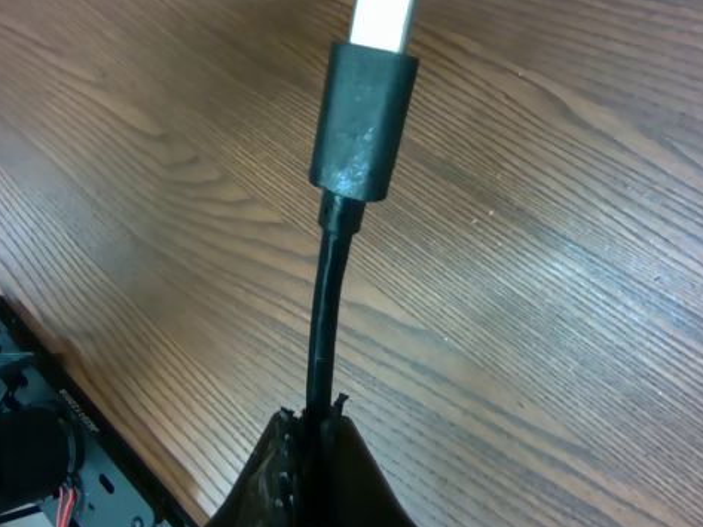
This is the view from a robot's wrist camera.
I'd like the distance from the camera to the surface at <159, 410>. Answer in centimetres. I'd estimate 34.8 centimetres.
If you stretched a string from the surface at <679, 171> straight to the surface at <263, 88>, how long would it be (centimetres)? Close to 27.0 centimetres.
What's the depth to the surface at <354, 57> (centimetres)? Roughly 7.3 centimetres from the viewpoint.
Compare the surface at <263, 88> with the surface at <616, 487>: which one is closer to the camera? The surface at <616, 487>.
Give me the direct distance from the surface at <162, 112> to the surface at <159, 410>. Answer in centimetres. Close to 23.3 centimetres.
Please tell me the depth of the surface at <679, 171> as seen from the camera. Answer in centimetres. 26.9 centimetres, roughly.
